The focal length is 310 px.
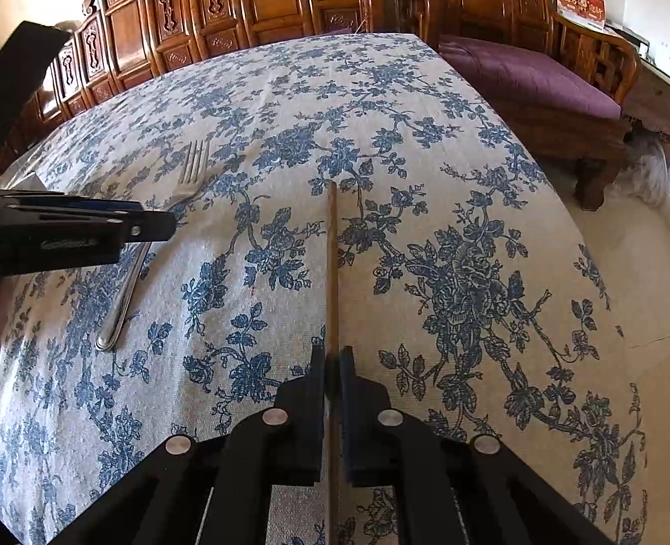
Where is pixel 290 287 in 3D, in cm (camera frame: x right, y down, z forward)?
(-2.2, 0.8, 15.6)

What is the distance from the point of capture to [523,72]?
568 mm

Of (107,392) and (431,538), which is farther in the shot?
(107,392)

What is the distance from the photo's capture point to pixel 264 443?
0.066 metres

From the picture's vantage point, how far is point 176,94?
15.61 inches

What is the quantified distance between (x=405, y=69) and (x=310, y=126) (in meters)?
0.195

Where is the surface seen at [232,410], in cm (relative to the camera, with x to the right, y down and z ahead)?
(-4.5, 6.0, 12.1)

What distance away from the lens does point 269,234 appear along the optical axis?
0.179 metres

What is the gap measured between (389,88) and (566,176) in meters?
1.073

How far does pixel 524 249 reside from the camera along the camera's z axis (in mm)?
156

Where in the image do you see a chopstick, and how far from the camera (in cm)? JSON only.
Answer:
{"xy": [331, 254], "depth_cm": 16.3}

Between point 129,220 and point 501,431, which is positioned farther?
point 129,220

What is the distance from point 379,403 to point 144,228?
0.508ft

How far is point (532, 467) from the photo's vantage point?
0.091m

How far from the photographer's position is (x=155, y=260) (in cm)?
18.0

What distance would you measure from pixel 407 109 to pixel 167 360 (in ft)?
0.920

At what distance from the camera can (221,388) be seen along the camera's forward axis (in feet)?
0.420

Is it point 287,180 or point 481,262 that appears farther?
point 287,180
